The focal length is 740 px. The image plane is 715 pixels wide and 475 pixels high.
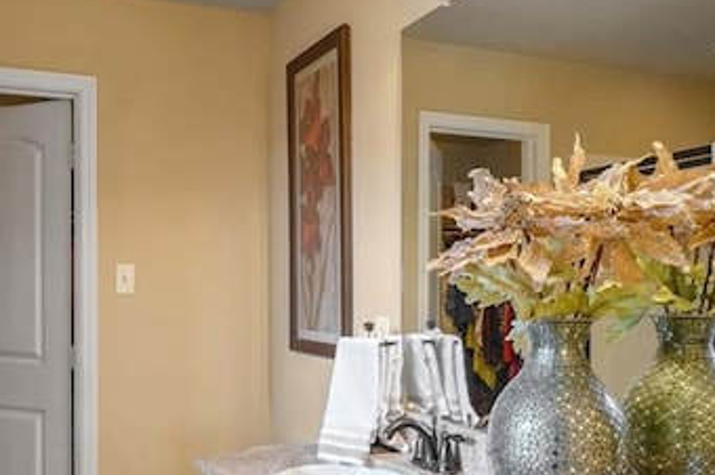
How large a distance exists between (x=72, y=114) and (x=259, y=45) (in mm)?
803

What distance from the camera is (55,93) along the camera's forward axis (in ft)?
8.92

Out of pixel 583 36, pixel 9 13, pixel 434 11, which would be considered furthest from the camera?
pixel 9 13

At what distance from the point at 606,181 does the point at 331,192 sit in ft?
4.45

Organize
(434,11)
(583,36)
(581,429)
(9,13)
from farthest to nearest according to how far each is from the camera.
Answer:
(9,13)
(434,11)
(583,36)
(581,429)

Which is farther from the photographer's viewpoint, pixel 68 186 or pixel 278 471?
pixel 68 186

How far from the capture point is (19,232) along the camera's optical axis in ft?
9.19

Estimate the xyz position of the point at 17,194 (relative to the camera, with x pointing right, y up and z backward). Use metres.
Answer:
(-1.32, 0.17, -2.82)

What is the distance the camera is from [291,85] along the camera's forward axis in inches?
111

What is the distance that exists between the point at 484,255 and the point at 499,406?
0.28 m

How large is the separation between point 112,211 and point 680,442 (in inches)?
84.2

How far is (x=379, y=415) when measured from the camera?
1.88 m

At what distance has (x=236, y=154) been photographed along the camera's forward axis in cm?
301

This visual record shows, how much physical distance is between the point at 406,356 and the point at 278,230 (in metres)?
1.14

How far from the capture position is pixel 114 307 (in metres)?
2.76

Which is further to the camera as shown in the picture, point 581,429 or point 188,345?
point 188,345

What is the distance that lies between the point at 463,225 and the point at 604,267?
0.79ft

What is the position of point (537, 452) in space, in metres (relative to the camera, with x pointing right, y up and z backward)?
(0.28, -0.34, -1.20)

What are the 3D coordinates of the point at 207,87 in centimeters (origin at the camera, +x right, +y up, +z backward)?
(-61, 60, -297)

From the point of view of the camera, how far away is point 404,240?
6.82 ft

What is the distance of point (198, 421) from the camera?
289cm

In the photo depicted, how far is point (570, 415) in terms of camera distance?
1.20 metres

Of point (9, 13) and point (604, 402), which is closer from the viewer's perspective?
point (604, 402)
